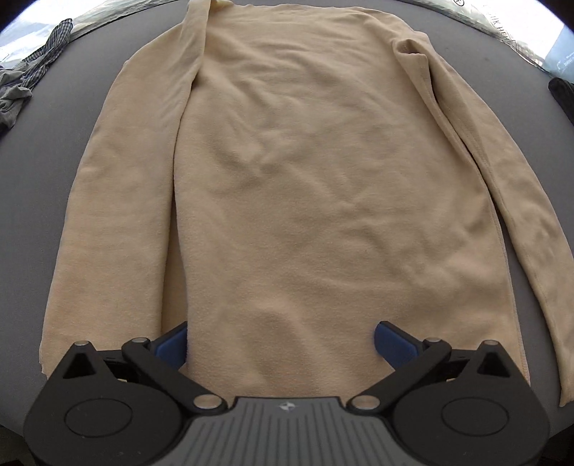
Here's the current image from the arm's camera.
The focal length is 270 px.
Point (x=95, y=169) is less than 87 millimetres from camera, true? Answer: No.
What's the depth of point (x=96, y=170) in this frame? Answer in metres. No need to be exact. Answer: Around 0.15 metres.
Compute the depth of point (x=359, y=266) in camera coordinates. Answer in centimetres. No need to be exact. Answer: Around 14 centimetres.
